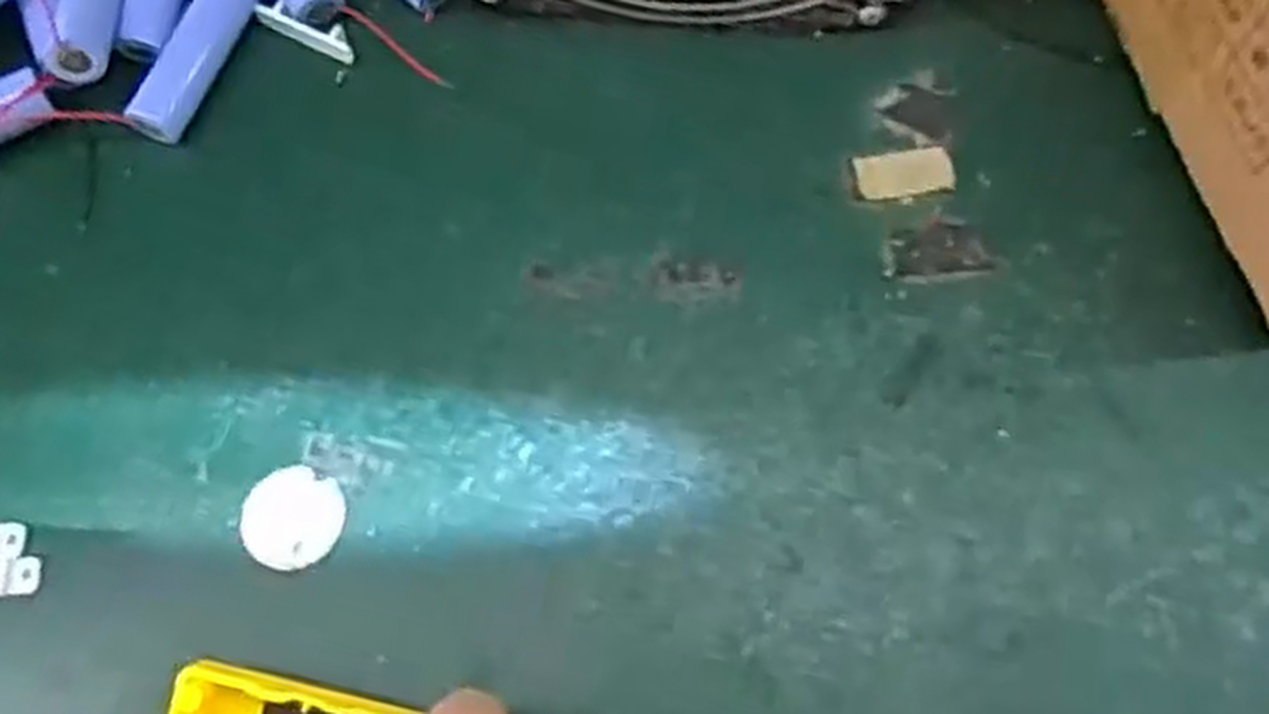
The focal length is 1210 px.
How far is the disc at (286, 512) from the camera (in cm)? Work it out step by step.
Endpoints: (238, 519), (346, 519)
True span ≈ 3.0 cm
Span in pixels = 346 − 238 = 108 px
Depth = focal length × true span / span in pixels = 1210 × 3.0 / 108 = 33.6 cm
